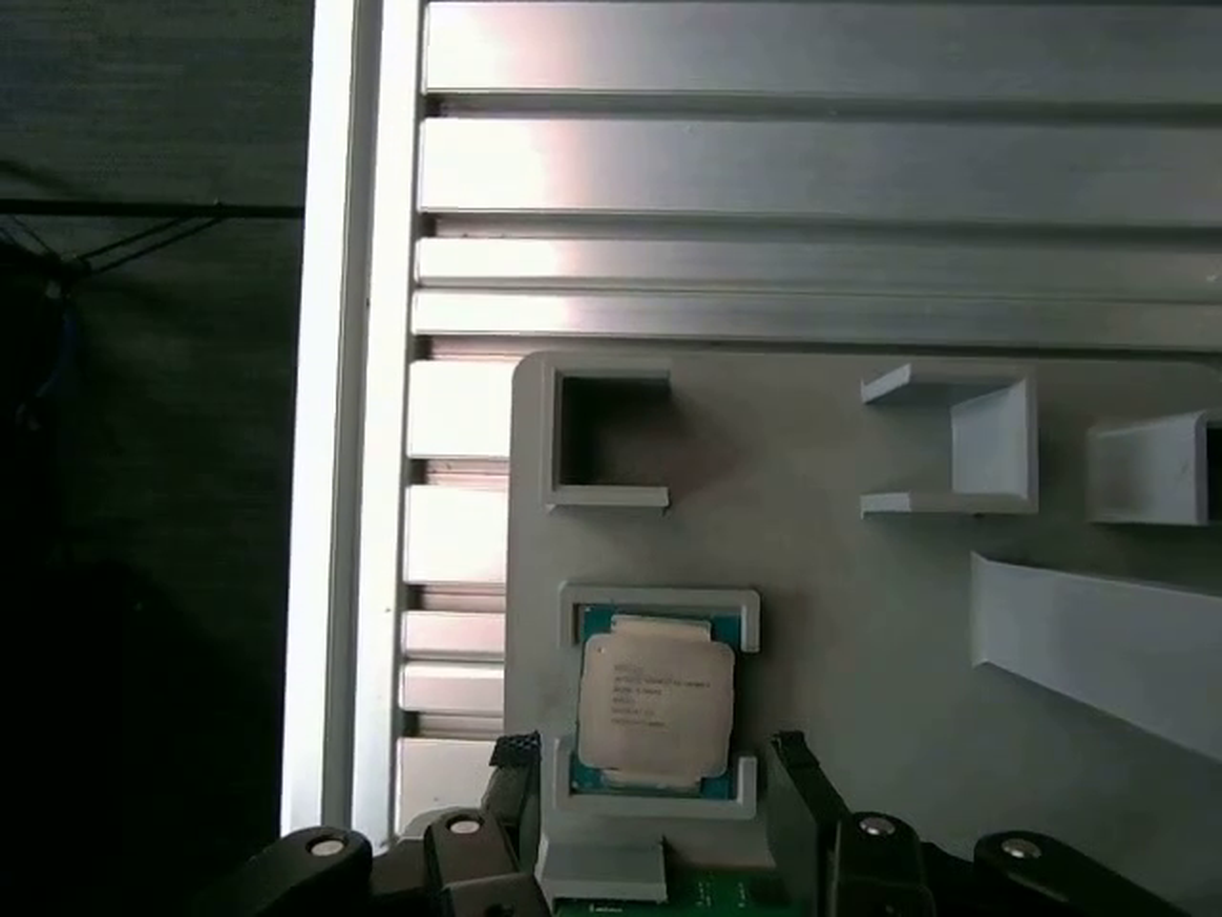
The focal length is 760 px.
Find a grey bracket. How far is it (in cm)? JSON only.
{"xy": [990, 396], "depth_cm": 20.7}
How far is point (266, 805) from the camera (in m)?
1.086
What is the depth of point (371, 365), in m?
0.244
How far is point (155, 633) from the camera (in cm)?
109.2
